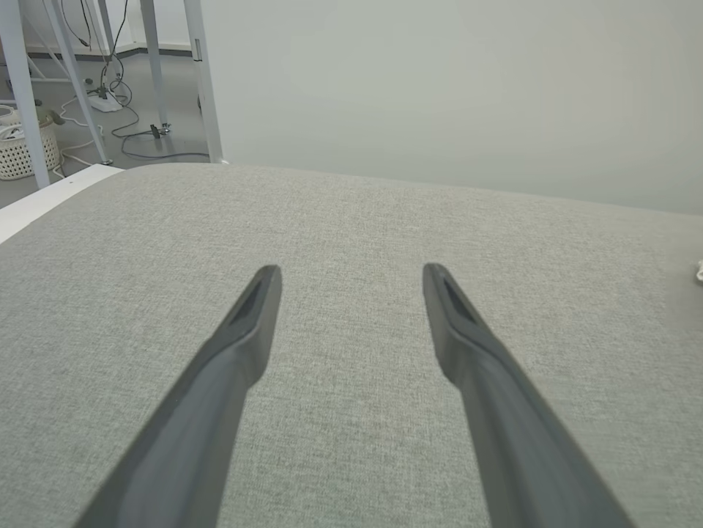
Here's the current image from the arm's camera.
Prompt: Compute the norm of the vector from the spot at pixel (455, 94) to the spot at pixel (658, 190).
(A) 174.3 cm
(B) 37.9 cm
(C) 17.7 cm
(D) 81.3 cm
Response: B

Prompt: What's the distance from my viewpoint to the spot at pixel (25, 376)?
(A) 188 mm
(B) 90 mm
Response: A

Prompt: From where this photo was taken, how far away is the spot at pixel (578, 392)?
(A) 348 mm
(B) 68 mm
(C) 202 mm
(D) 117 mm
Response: C

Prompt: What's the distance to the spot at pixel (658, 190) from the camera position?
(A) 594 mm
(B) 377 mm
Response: A

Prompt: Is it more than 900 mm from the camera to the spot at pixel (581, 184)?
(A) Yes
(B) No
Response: B

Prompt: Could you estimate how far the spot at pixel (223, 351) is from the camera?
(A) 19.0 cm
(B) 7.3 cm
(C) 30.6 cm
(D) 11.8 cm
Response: B

